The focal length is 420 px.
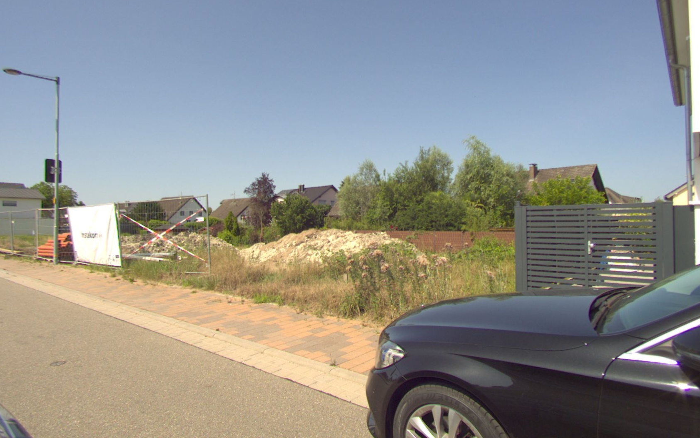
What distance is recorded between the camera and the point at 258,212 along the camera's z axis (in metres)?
52.6

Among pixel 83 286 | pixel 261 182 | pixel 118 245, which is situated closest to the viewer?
pixel 83 286

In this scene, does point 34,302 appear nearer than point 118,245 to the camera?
Yes

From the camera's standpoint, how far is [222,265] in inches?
363

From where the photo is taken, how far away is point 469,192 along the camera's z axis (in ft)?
128

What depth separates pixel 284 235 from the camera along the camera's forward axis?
1910 inches

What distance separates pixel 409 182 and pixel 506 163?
29.2ft

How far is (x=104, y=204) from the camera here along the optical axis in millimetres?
11555

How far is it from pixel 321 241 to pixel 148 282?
25307mm

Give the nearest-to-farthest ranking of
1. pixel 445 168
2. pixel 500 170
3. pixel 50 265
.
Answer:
pixel 50 265 → pixel 500 170 → pixel 445 168

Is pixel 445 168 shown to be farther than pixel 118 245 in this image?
Yes

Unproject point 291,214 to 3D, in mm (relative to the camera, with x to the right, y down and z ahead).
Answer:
(-6543, -459, 46215)

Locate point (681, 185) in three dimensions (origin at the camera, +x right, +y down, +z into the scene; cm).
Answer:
(3216, -318, 4171)

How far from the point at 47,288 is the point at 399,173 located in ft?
113

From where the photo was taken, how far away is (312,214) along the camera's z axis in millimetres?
47353

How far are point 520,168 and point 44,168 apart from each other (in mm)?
39592

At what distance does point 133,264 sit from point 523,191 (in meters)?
38.2

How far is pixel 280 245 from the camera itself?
4036 cm

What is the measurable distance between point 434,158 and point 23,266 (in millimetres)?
37774

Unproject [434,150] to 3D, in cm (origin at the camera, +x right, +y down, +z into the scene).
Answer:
(931, -733, 4603)

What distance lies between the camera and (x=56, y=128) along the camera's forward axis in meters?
14.2

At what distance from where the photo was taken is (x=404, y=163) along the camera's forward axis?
4248 centimetres

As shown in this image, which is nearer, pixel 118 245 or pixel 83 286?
pixel 83 286
